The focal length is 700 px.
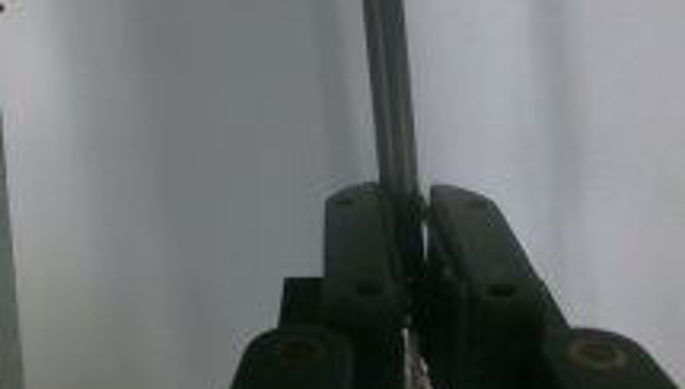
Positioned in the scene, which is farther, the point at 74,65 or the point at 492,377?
the point at 74,65

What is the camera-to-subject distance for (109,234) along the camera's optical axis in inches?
6.40

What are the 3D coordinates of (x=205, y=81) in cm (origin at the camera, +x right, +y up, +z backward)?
(-3.1, 2.6, -15.8)

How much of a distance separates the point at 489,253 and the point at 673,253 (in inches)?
3.15

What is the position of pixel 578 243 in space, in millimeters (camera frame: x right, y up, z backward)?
(51, -11, -149)

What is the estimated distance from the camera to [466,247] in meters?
0.088

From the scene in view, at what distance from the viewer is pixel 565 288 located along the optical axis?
15.0 cm

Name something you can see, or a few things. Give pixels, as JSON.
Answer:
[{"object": "rod", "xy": [383, 11]}]

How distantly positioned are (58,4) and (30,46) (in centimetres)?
1.2

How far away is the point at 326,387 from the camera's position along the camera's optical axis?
0.065 metres

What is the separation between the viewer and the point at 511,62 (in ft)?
0.490

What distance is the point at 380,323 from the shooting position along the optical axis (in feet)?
0.252

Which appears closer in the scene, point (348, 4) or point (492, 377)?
point (492, 377)

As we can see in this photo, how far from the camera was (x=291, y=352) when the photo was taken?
7.0cm

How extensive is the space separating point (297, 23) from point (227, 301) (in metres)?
0.065

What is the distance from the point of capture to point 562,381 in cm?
6.7

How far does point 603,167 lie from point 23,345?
14.0 cm
